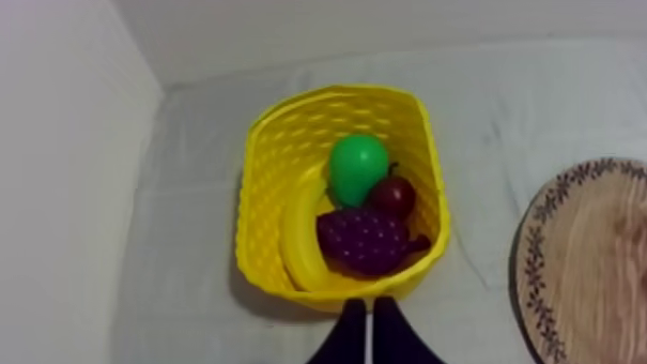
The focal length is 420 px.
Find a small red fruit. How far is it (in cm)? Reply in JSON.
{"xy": [396, 195], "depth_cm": 43.0}
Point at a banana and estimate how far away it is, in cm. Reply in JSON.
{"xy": [301, 244], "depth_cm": 42.6}
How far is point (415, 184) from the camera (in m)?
0.438
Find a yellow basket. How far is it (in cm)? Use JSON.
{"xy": [264, 176], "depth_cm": 42.0}
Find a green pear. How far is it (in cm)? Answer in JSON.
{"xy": [356, 167], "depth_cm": 44.4}
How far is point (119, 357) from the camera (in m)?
0.398
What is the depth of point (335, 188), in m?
0.465
